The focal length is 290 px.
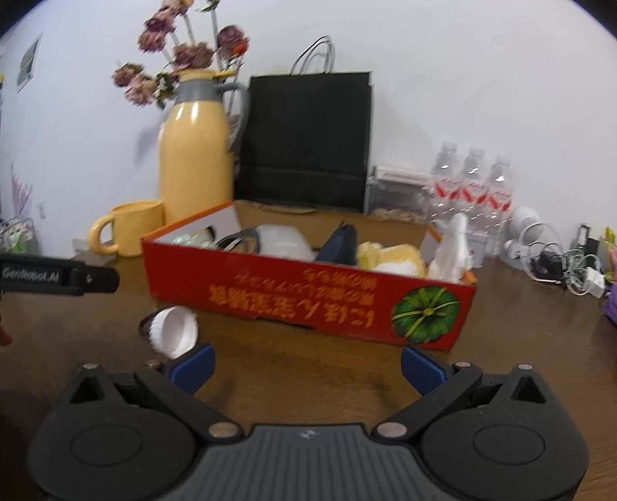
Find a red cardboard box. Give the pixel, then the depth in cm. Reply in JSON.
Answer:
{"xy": [309, 305], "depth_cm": 25.0}

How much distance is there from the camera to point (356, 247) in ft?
0.933

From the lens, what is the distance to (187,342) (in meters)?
0.218

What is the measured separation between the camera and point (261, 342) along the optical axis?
0.799 ft

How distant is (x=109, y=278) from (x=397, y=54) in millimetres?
663

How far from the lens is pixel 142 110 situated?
2.195ft

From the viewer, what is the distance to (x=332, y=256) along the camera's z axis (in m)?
0.249

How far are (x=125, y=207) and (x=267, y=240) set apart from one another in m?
0.313

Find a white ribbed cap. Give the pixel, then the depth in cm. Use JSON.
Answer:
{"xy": [174, 332], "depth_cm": 20.9}

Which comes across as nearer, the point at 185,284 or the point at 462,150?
the point at 185,284

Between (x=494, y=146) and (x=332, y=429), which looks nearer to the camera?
(x=332, y=429)

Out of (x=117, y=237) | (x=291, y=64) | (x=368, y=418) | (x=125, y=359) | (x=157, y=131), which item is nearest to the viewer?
(x=368, y=418)

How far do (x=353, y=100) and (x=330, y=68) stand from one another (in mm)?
175

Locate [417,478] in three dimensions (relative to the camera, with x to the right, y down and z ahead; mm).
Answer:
(20, 37, 40)

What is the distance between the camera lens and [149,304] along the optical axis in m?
0.283

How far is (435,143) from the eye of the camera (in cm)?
52.5

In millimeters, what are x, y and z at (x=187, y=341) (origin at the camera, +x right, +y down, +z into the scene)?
(-100, 53, 218)

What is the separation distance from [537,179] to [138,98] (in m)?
0.884

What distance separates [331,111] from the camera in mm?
460
